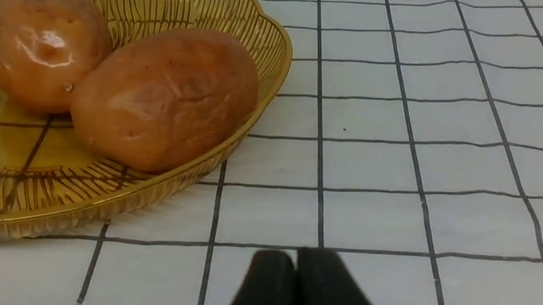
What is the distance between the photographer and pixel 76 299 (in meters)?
0.295

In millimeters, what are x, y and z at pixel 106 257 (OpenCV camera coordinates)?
(-71, 45, 313)

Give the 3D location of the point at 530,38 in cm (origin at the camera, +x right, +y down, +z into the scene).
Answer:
(17.0, -7.5, 47.2)

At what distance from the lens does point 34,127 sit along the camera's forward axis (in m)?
0.386

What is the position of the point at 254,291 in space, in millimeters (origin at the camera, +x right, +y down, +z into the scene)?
(-2, 19, 101)

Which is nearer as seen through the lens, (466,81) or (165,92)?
(165,92)

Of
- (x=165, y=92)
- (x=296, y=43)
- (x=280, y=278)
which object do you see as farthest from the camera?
(x=296, y=43)

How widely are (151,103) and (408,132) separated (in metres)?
0.147

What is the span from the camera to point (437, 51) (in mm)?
457

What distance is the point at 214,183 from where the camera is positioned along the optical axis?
1.148 ft

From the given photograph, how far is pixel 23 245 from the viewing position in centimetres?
31.7

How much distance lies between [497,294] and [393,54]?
0.630 feet

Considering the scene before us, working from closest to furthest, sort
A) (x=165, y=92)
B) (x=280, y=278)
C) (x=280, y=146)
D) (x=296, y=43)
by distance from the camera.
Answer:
1. (x=280, y=278)
2. (x=165, y=92)
3. (x=280, y=146)
4. (x=296, y=43)

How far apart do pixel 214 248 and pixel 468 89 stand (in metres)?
0.193

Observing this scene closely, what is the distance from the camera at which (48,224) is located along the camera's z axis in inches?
11.40

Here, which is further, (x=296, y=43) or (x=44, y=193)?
(x=296, y=43)

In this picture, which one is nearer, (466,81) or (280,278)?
(280,278)

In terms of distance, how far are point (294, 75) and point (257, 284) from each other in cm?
33.5

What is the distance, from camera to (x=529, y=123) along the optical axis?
39.9cm

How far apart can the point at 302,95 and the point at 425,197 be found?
102mm

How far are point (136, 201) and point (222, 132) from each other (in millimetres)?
53

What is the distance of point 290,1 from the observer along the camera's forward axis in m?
0.507

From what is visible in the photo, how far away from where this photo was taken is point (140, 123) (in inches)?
12.49
